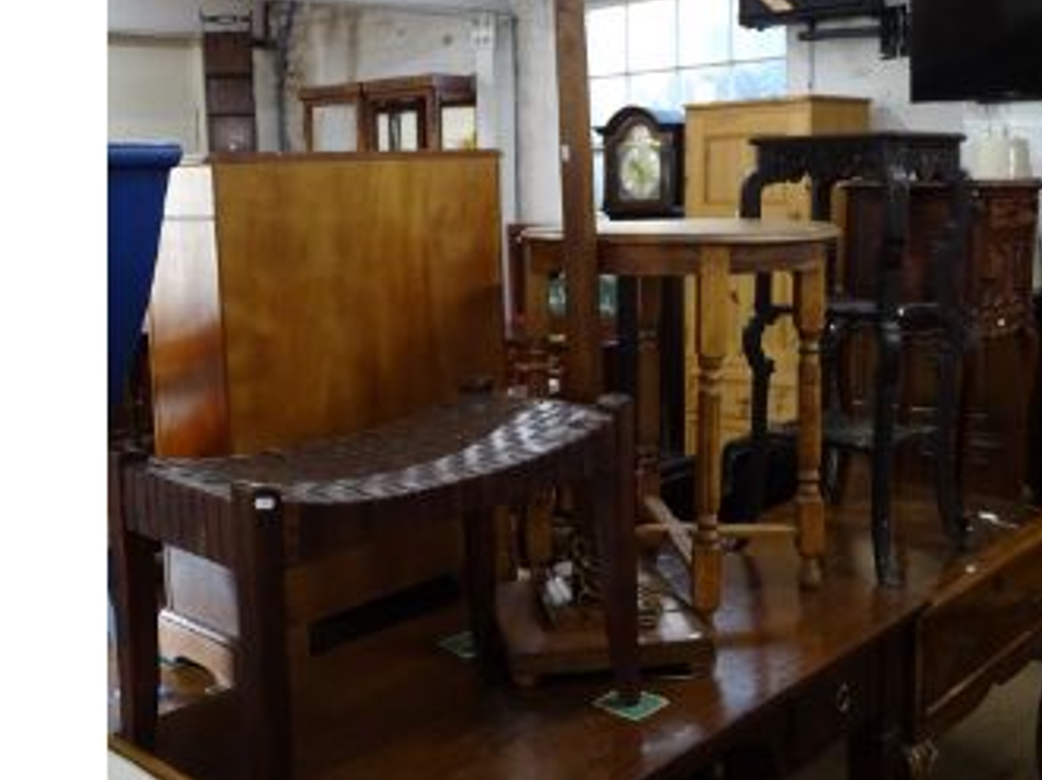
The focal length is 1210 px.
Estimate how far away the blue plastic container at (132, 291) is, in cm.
99.4
